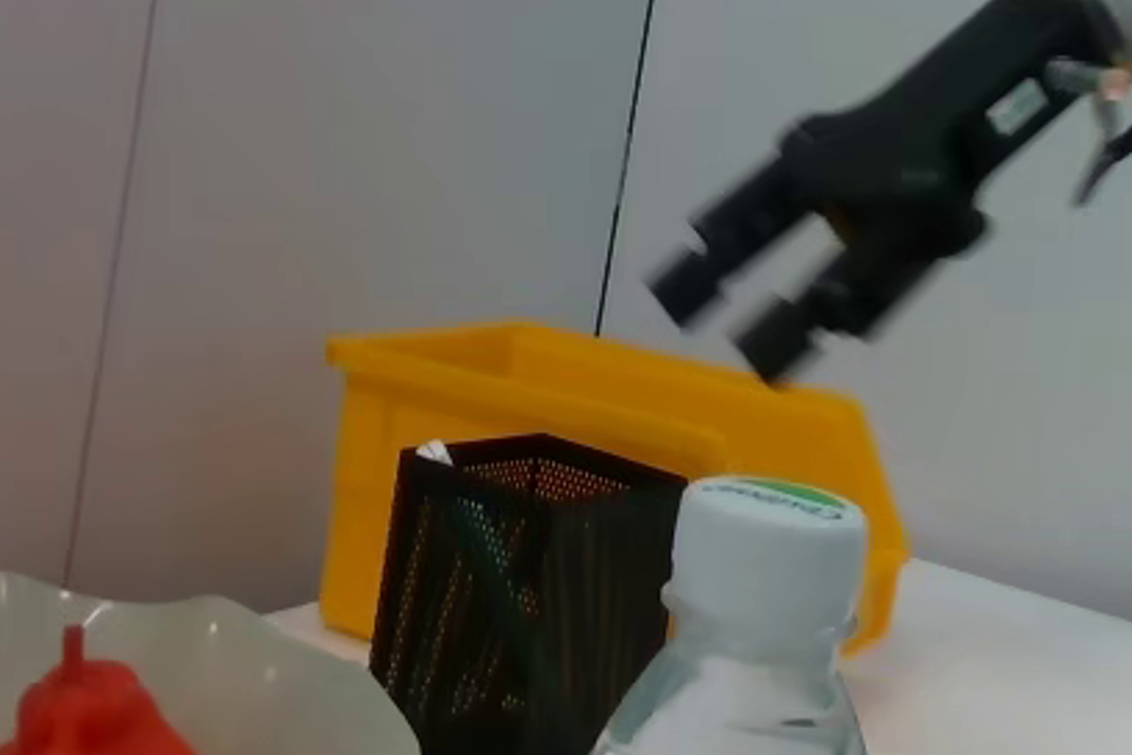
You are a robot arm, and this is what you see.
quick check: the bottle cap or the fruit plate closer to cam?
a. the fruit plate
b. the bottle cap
b. the bottle cap
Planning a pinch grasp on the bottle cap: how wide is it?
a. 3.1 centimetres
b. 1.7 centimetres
a. 3.1 centimetres
